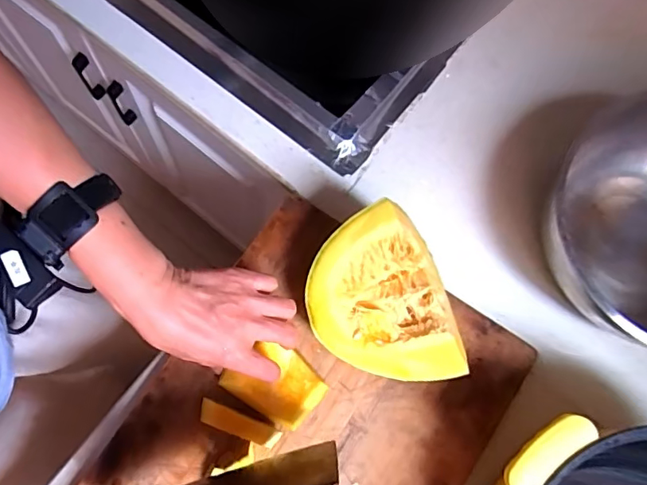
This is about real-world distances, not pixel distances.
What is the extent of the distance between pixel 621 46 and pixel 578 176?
157 millimetres

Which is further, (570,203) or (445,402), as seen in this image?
(570,203)

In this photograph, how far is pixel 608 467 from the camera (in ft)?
1.460

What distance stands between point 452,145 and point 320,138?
138 millimetres

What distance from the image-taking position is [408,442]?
18.23 inches

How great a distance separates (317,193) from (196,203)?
1.888ft

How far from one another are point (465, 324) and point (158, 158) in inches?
26.37

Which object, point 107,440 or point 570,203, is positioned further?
point 570,203

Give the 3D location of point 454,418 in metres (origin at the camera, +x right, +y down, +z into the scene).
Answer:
(0.113, 0.157, 0.474)

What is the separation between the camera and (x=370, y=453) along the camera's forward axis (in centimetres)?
45.8

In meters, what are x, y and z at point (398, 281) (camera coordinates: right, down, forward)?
(0.061, 0.033, 0.449)

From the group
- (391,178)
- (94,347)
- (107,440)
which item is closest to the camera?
(107,440)

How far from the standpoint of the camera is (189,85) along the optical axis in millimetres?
546

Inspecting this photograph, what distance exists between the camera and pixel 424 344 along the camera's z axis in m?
0.418

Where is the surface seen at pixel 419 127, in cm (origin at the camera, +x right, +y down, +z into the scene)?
(9.7, -11.9, 56.0)

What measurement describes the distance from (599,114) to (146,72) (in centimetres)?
45.3

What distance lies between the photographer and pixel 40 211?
11.95 inches

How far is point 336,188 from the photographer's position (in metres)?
0.532

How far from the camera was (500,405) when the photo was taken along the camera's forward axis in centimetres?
48.3

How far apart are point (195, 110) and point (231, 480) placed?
370mm

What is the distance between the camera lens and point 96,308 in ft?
1.799

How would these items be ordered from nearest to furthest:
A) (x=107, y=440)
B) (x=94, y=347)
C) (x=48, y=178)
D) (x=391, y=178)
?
(x=48, y=178) → (x=107, y=440) → (x=391, y=178) → (x=94, y=347)

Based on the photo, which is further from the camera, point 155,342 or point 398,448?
point 398,448
